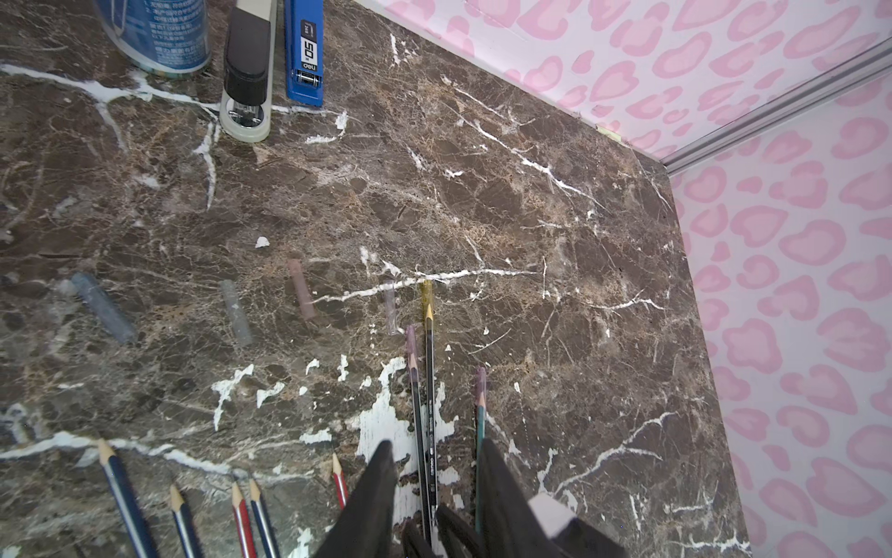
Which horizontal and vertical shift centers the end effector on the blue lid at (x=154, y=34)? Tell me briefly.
193 millimeters left and 132 millimeters up should do it.
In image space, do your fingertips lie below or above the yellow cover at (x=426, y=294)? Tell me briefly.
The fingertips appear below the yellow cover at (x=426, y=294) in the image.
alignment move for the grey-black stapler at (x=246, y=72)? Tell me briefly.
132 millimeters left and 110 millimeters up.
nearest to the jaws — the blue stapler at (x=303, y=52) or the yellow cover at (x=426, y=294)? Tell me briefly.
The answer is the yellow cover.
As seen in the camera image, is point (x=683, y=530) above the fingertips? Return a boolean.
False.
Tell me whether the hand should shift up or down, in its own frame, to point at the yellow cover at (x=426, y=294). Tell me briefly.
Move the gripper down.
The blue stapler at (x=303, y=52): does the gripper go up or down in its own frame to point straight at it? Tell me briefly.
You'd move up.
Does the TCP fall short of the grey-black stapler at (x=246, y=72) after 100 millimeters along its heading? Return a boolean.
true
